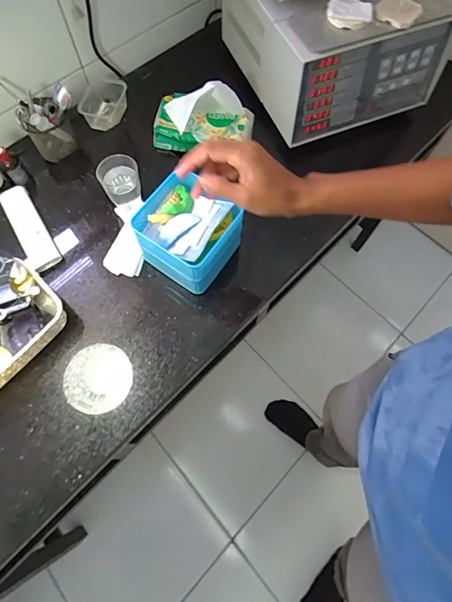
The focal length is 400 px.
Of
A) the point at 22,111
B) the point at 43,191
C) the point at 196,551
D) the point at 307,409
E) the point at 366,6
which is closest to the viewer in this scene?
the point at 366,6

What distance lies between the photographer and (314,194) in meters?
0.431

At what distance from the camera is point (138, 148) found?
88.2 cm

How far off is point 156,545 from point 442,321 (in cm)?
125.1

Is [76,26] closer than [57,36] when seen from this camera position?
Yes

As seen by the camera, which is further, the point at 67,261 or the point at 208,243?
the point at 67,261

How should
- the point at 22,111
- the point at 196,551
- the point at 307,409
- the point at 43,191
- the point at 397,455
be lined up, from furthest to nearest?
the point at 196,551
the point at 307,409
the point at 43,191
the point at 22,111
the point at 397,455

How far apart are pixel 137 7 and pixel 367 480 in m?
1.260

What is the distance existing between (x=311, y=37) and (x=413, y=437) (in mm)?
575

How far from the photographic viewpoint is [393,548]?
0.468 metres

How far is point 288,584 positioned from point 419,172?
1.195 metres

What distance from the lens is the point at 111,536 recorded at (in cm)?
144.3

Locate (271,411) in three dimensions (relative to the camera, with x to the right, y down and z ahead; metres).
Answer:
(0.133, 0.305, 1.335)

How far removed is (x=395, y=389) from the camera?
508mm

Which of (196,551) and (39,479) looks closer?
(39,479)

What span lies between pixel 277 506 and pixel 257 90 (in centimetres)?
113.2

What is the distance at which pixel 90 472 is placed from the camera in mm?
601

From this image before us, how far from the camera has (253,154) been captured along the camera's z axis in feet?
1.327

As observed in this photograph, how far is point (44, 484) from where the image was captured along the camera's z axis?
1.953 feet

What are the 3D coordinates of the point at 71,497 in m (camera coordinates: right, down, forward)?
(-0.205, 0.244, 0.596)

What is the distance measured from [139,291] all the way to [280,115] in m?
0.430

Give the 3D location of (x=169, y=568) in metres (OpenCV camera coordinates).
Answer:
(-0.181, 0.788, 1.466)

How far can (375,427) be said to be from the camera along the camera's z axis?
522mm
